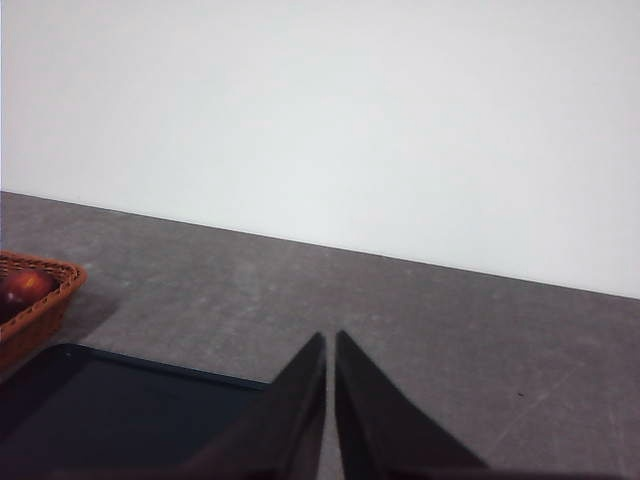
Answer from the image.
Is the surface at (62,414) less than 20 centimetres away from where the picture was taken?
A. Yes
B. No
B.
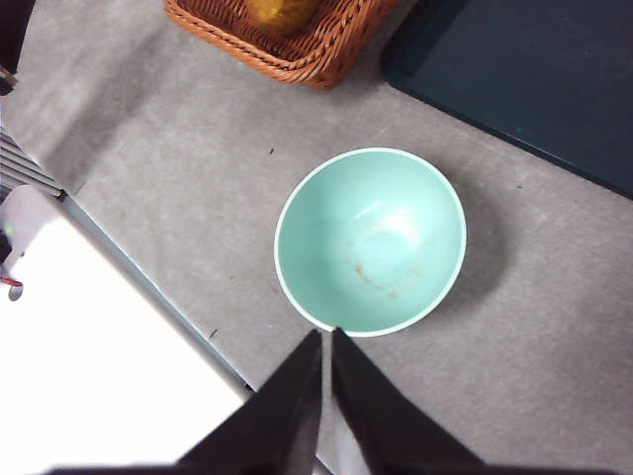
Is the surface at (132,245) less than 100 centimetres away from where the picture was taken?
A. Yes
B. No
A.
